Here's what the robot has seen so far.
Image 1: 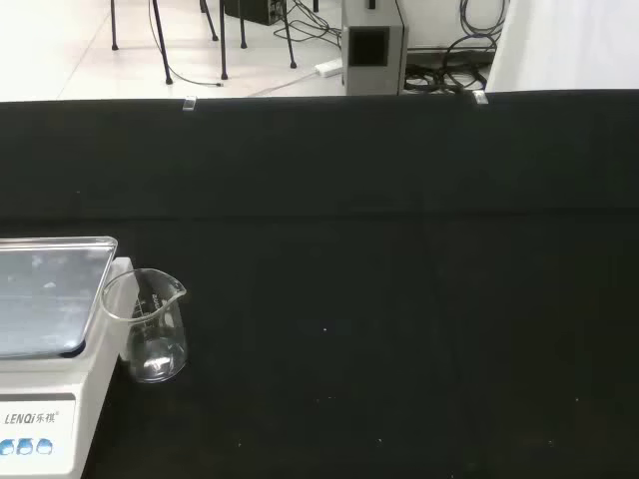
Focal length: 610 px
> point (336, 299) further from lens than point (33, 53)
no
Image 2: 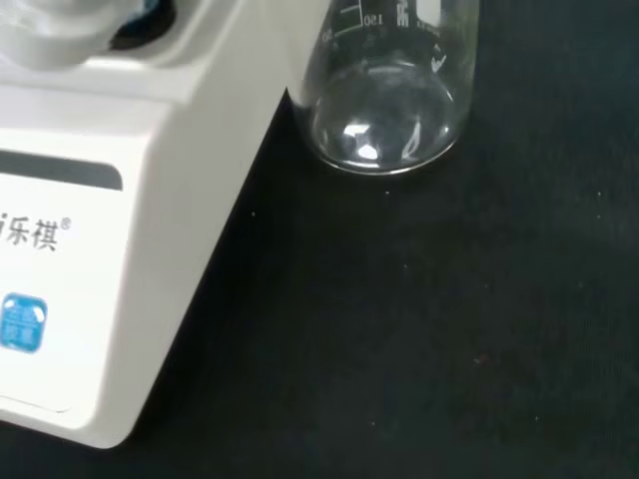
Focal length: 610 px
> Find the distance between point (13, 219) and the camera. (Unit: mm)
155
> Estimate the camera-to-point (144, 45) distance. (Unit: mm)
163
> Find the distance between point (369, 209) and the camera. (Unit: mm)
211
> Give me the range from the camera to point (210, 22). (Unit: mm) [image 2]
168
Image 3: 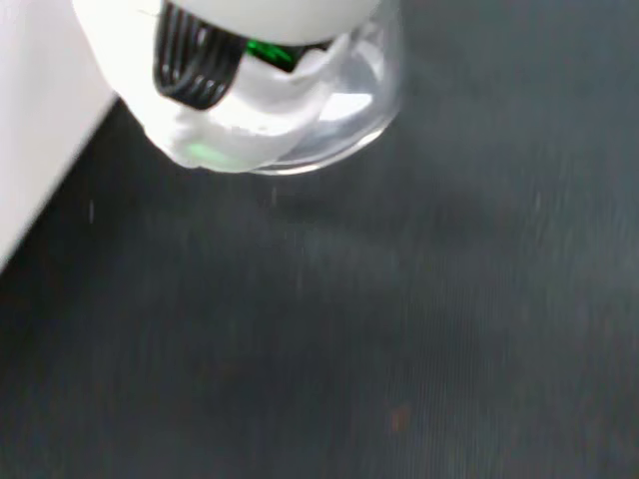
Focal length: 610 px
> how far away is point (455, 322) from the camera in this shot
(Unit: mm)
139
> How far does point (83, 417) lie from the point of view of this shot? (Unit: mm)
126
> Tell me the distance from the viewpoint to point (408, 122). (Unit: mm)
180
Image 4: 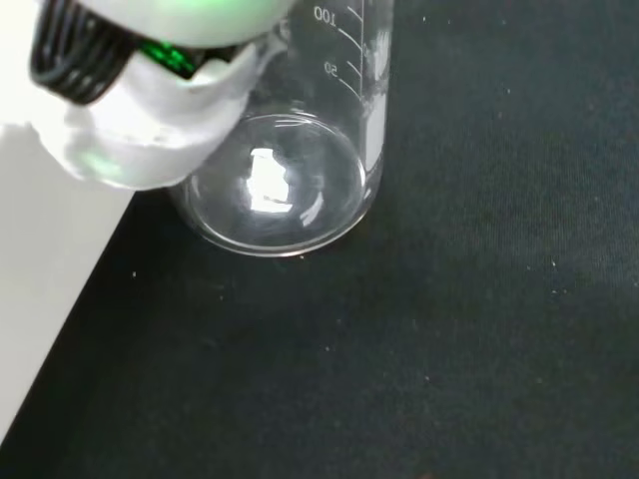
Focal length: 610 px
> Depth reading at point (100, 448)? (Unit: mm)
146
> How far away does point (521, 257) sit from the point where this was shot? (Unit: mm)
173
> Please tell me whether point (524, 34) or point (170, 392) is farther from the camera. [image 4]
point (524, 34)
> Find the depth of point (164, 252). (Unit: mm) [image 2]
160
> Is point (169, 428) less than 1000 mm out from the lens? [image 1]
yes
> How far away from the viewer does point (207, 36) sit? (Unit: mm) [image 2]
166
